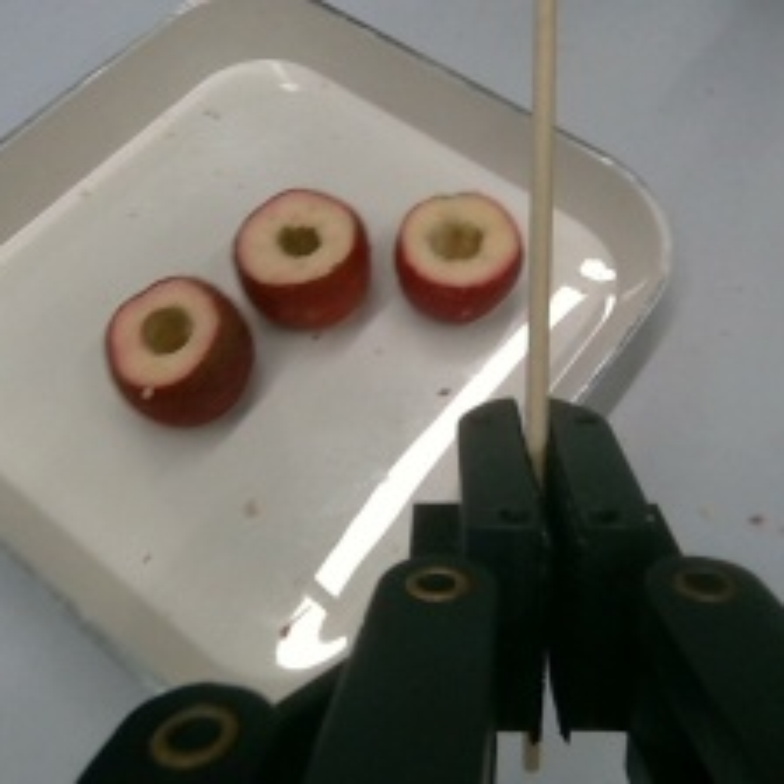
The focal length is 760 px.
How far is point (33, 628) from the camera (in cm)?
15.4
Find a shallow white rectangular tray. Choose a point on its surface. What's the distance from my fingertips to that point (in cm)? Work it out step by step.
Where the fingertips would meet: pixel (513, 470), depth ≈ 11.4 cm
Shallow white rectangular tray: pixel (215, 533), depth ≈ 16.0 cm
Ahead = object depth - fingertip depth = 16.0 - 11.4 = 4.6 cm
Right of the fingertips ≈ -5.9 cm
Down from the fingertips ≈ 1.6 cm
Total distance = √(ahead² + right² + down²) = √(4.6² + (-5.9)² + 1.6²) = 7.7 cm
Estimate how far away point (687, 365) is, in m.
0.180
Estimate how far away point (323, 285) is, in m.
0.164
